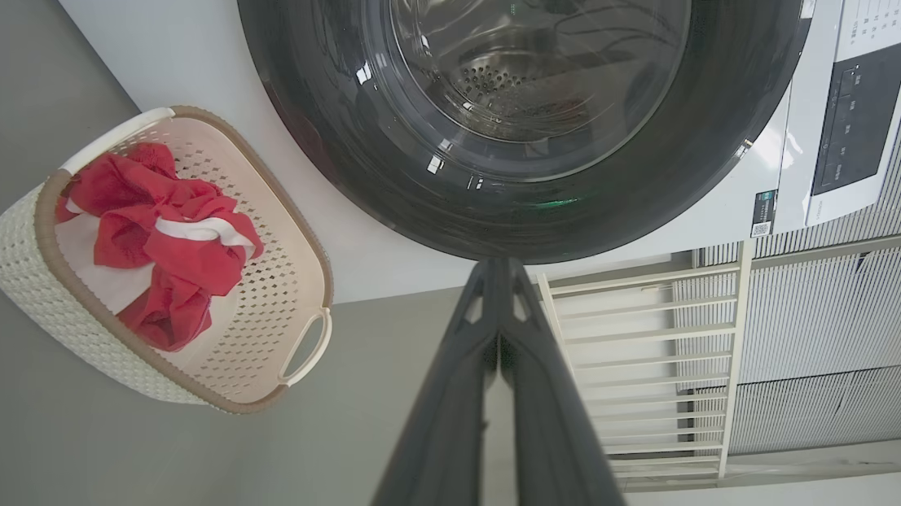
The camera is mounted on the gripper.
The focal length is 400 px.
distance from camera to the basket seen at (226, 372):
45.9 cm
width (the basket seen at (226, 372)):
28.7 cm
